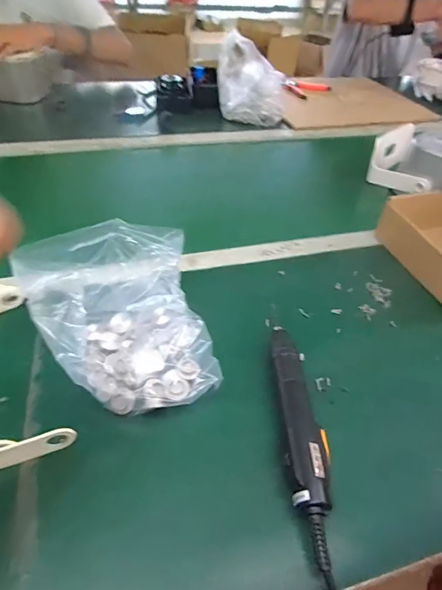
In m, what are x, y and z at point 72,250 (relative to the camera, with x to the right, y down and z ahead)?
(-0.143, -0.043, 0.380)

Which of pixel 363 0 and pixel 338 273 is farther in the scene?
pixel 363 0

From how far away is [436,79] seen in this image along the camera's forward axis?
3.777 feet

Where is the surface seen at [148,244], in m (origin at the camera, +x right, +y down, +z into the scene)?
(-0.073, -0.051, 0.395)

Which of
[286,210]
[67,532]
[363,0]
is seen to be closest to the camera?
[67,532]

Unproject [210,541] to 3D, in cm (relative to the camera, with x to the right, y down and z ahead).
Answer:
(-0.9, 21.4, 34.2)

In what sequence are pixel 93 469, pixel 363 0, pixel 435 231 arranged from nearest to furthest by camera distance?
1. pixel 93 469
2. pixel 435 231
3. pixel 363 0

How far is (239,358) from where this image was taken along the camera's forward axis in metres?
0.43

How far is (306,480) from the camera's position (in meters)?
0.33

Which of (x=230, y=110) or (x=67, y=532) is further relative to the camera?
(x=230, y=110)

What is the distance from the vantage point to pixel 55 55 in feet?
3.29

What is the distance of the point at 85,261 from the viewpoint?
390 mm

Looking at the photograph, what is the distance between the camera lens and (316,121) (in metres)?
1.02

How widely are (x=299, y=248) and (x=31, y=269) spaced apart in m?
0.39

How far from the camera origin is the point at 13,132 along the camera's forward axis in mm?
1003

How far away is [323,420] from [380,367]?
0.340ft

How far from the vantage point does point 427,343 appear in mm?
488

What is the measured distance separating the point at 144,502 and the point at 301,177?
0.71m

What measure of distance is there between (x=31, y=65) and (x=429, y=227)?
0.93m

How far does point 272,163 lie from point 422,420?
62.5 centimetres

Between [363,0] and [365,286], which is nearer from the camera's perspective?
[365,286]

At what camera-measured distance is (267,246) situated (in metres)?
0.62

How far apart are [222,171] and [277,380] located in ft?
1.86
